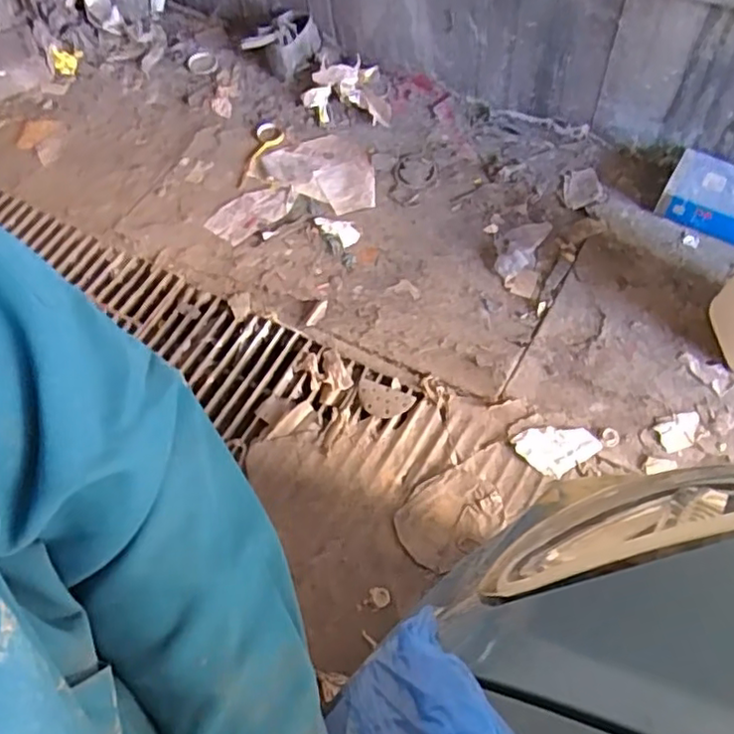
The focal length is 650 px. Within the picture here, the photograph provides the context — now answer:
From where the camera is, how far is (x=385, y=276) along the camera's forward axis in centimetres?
179.0

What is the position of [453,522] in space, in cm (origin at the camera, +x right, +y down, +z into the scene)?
(19.1, 34.4, 140.7)

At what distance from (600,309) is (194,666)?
1526 millimetres

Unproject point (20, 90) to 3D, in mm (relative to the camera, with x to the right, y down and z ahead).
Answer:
(-1148, -914, 2251)

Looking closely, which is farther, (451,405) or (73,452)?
(451,405)

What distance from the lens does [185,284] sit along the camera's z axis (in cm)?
180.4

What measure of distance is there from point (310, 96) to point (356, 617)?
156.5 centimetres

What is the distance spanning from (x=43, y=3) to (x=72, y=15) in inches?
4.42

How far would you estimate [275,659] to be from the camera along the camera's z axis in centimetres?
35.2

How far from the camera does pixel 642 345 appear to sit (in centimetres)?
158.6

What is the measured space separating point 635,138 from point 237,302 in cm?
119.7

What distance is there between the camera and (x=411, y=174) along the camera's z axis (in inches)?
75.99

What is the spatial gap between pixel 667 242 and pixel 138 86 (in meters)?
1.758

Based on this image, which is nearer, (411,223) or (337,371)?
(337,371)

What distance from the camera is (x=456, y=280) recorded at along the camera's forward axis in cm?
175.8

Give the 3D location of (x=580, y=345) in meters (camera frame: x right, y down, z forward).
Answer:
(0.539, -0.053, 1.609)

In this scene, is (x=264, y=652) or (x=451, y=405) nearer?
(x=264, y=652)

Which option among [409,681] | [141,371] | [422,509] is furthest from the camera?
[422,509]

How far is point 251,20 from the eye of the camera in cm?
229.6

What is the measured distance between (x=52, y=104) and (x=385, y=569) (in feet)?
6.345

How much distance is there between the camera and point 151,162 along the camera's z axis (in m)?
2.126

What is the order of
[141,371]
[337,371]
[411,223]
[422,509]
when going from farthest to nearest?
[411,223] → [337,371] → [422,509] → [141,371]

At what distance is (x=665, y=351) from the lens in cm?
157.9
